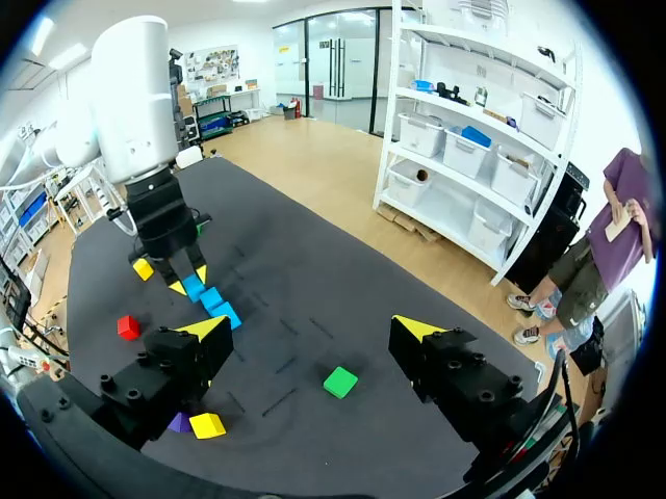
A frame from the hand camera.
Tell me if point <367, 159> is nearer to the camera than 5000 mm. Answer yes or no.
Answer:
Yes.
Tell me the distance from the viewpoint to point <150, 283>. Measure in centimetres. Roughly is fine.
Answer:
34
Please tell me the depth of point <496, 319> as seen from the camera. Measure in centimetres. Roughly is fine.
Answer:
95
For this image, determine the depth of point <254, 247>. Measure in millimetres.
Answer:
413
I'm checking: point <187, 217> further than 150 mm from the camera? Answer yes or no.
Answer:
Yes.
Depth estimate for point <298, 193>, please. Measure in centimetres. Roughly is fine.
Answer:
182
